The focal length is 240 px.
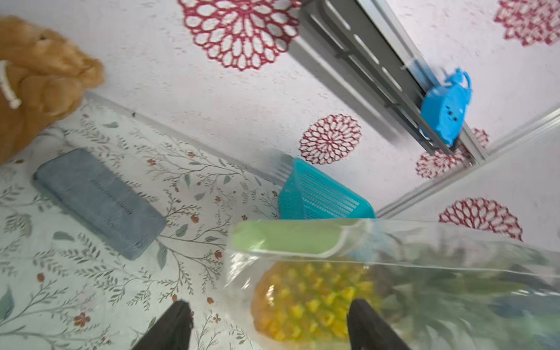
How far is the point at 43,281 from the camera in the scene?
0.870 ft

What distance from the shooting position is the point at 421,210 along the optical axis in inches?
34.72

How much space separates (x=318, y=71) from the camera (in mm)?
498

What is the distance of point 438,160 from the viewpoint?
755mm

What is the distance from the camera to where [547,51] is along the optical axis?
52.2cm

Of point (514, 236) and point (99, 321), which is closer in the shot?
point (99, 321)

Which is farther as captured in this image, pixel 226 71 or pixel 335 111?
pixel 335 111

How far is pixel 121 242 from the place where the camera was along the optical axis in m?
0.31

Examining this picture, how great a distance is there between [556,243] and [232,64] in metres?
0.88

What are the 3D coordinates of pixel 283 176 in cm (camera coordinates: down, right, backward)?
(0.3, 0.9, -71.2)

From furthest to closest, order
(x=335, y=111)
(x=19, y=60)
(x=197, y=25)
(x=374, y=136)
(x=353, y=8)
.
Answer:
(x=374, y=136), (x=335, y=111), (x=197, y=25), (x=353, y=8), (x=19, y=60)

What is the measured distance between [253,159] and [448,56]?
483 mm

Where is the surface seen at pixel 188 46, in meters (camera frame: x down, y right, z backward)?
(-0.216, -0.165, -0.430)

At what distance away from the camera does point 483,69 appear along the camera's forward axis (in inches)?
21.02

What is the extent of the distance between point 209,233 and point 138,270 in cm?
12.7

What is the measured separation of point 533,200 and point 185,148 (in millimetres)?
924

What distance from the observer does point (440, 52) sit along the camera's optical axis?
1.615 feet

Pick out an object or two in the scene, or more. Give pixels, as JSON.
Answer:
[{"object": "pineapple", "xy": [305, 305]}, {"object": "green strip", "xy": [283, 238]}]
